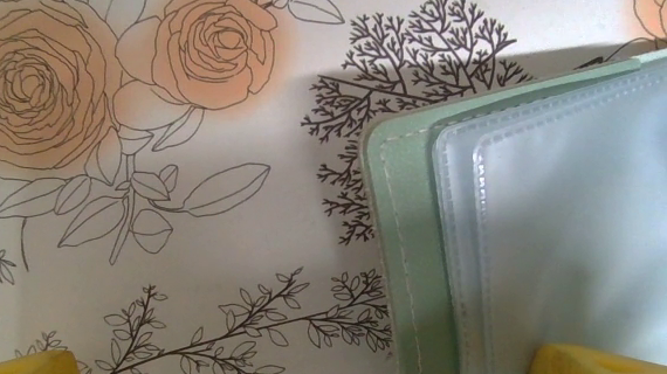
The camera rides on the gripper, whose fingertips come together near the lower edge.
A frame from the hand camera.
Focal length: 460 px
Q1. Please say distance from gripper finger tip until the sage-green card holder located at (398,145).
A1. My estimate: 4.9 centimeters.

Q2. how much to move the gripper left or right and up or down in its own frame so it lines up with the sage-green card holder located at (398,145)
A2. Go 1.7 centimeters right and 4.4 centimeters up.

